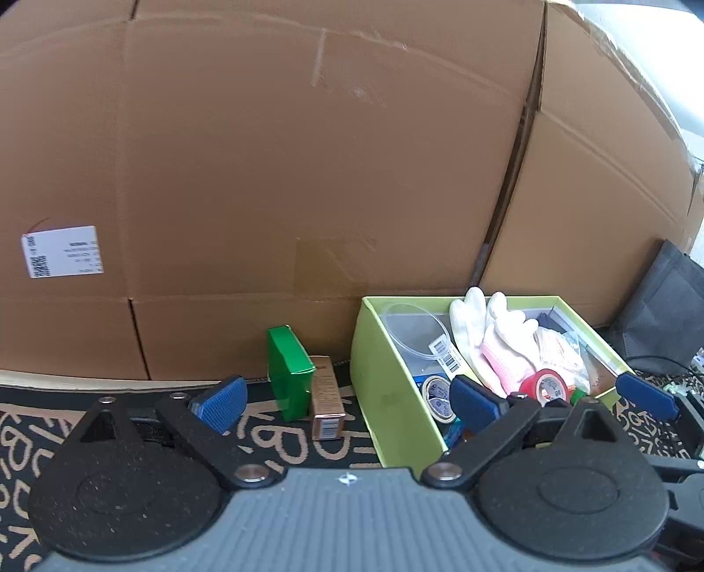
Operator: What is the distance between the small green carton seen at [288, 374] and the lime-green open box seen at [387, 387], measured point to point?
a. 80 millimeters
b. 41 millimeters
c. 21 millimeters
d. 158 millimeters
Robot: a
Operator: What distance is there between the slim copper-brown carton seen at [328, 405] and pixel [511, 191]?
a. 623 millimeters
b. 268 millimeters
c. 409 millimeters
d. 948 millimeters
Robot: b
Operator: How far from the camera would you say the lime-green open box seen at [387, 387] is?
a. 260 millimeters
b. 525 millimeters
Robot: a
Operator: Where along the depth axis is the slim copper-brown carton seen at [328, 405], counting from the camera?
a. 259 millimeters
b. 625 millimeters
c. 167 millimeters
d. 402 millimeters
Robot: a
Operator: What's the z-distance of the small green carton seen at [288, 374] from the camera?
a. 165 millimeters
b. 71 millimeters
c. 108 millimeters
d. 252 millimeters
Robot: d
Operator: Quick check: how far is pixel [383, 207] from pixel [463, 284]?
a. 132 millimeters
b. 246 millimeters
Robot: a
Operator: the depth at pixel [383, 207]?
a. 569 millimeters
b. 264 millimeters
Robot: b
